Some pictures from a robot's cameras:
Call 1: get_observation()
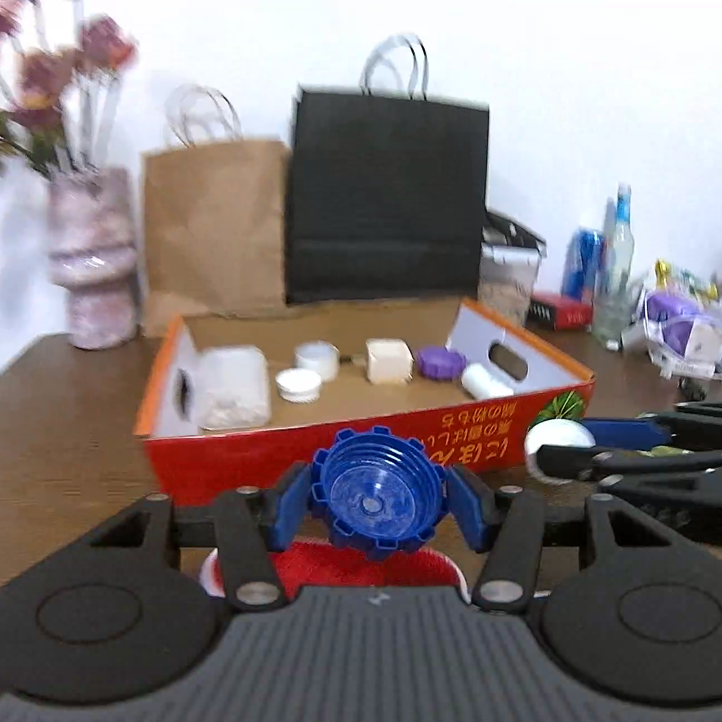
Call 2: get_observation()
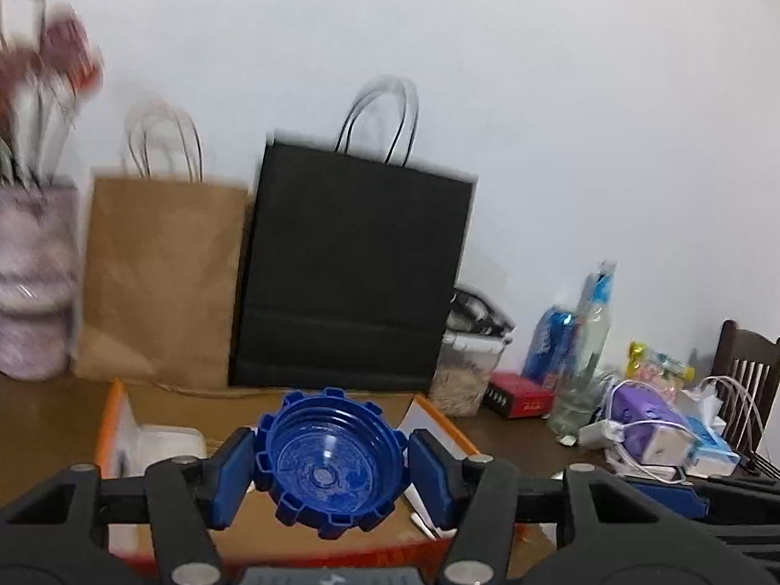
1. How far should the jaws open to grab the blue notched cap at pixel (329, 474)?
About 4.9 cm.
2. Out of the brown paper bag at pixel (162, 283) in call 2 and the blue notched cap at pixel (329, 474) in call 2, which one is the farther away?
The brown paper bag.
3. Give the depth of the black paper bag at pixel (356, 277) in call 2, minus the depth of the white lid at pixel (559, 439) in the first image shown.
32.5 cm.
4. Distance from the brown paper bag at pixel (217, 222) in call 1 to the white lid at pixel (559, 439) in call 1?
About 47.1 cm.
